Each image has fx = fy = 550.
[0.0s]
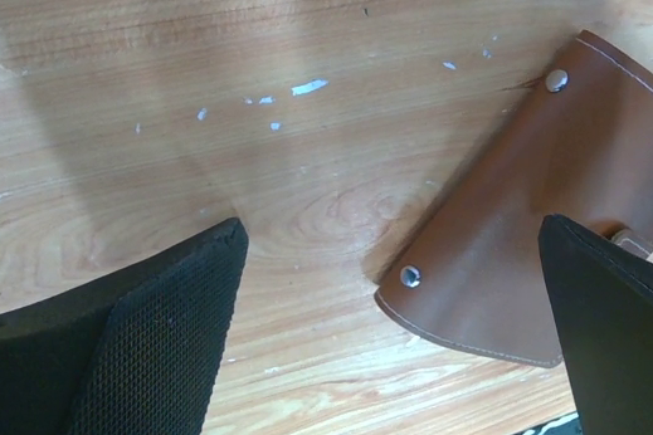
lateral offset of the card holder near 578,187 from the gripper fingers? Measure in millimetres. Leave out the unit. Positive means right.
55
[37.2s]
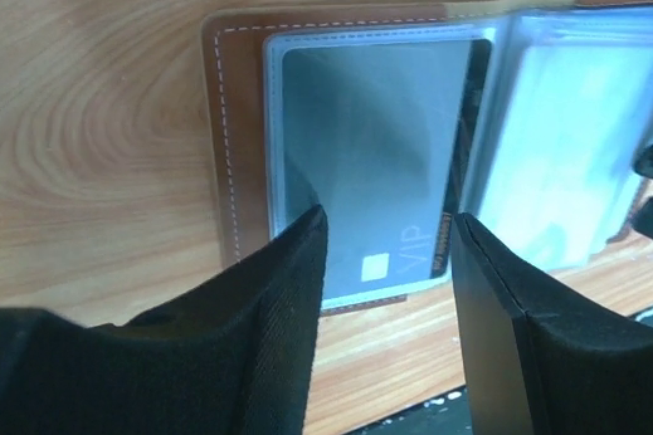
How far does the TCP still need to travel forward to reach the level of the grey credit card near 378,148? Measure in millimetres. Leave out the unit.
16
